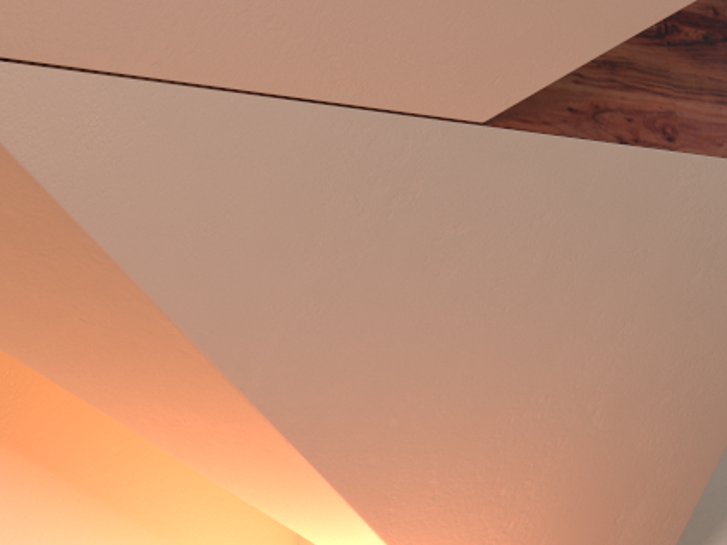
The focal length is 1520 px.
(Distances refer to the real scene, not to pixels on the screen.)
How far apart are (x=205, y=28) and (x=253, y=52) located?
0.11 meters

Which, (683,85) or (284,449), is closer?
(284,449)

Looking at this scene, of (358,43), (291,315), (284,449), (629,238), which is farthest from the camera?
(629,238)

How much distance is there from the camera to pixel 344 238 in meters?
2.61

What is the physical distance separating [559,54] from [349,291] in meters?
0.54

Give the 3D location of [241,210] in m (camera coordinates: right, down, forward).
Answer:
(-0.20, -0.10, 2.44)

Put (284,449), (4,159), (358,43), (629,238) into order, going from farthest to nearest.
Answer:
1. (629,238)
2. (284,449)
3. (358,43)
4. (4,159)

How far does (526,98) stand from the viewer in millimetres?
2779

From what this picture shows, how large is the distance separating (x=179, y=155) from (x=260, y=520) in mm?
1774

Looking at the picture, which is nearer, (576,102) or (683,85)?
(576,102)

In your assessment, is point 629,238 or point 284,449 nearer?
point 284,449

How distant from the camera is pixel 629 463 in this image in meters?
3.51

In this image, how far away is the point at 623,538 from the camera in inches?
144

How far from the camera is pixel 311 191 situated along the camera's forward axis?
2511mm

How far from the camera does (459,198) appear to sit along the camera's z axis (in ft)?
8.97

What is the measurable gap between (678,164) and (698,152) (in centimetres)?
6

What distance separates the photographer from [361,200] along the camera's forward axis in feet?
8.49

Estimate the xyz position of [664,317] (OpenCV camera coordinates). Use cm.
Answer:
(62, 9, 330)

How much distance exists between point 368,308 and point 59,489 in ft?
3.74

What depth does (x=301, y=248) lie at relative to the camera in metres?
2.56

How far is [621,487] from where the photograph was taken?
3.54 metres

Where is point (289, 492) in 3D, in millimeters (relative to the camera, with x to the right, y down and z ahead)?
(-148, 436, 3033)

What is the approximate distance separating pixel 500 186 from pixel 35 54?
39.9 inches
